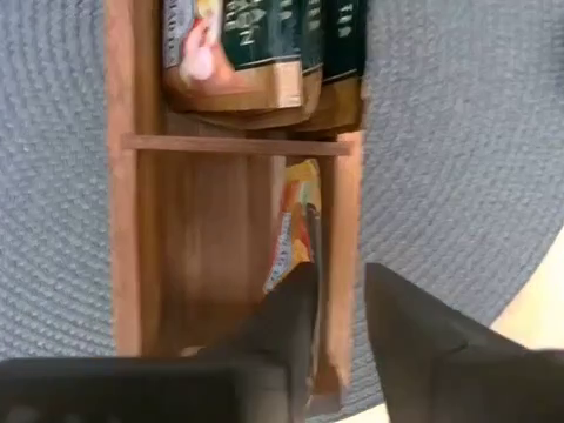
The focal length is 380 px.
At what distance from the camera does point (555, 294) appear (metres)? 0.186 m.
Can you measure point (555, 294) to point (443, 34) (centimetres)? 14.2 cm.
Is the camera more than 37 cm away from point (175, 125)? Nope.
